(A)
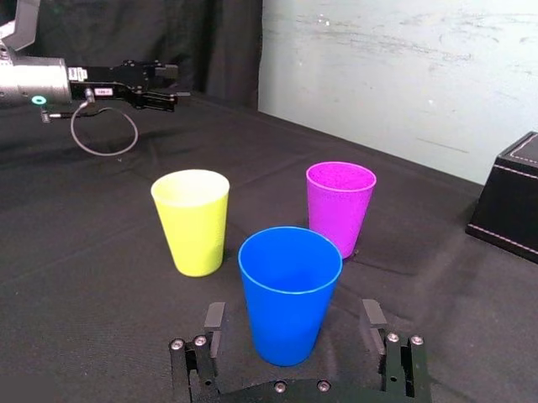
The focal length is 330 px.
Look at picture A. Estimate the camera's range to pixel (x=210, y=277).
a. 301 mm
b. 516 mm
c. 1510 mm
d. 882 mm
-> a
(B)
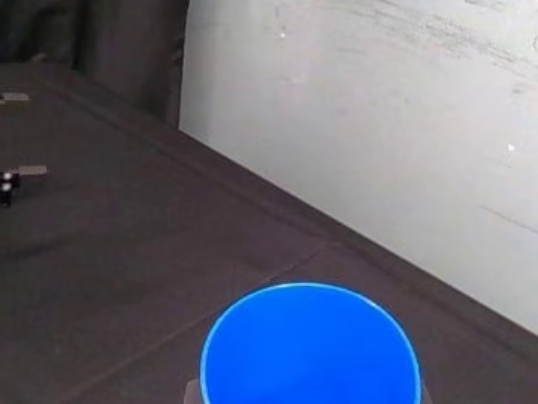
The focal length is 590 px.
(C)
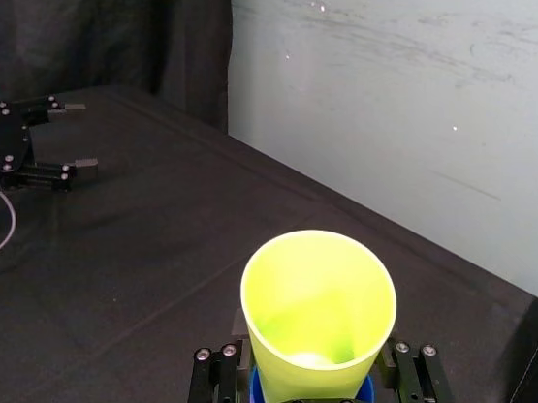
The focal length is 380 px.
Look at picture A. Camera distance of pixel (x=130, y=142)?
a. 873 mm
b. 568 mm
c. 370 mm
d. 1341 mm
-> b
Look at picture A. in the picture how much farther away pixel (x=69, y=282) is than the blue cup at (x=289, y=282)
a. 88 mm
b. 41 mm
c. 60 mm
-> b
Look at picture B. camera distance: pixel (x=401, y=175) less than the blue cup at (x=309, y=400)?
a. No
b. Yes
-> a
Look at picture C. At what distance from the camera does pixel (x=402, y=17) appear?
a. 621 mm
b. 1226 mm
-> a
